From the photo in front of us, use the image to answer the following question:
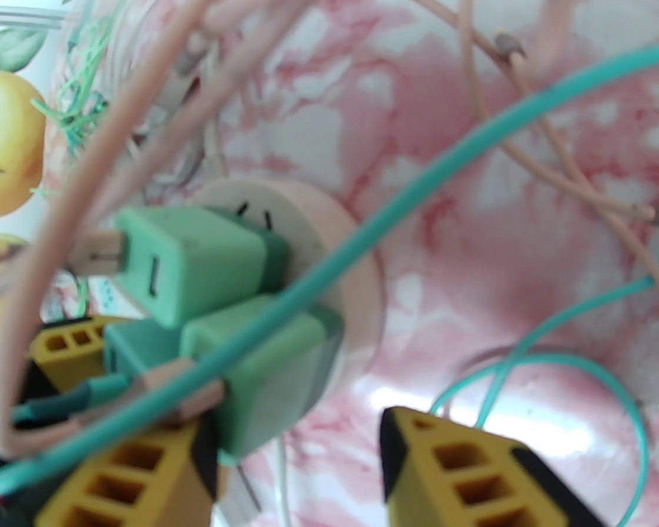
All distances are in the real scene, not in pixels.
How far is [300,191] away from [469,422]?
4.19 inches

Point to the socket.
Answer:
(354, 280)

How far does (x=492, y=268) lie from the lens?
0.119 meters

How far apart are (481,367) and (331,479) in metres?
0.101

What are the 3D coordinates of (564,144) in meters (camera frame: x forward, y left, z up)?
(0.097, -0.072, 0.034)

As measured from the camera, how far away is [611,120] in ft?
0.282

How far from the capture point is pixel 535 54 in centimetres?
9.6

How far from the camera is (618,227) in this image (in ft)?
0.296

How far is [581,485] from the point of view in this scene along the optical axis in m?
0.099

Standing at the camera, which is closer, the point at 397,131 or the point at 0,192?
the point at 397,131

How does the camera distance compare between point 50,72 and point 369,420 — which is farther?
point 50,72

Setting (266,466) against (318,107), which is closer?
(318,107)

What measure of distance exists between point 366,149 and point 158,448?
0.120 metres

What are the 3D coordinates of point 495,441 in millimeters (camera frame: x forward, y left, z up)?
(68, -35, -37)

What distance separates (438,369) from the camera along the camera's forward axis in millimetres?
134

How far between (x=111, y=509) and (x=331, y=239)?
10.2 centimetres

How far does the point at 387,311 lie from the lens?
145 mm

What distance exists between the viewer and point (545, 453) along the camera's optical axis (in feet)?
0.357
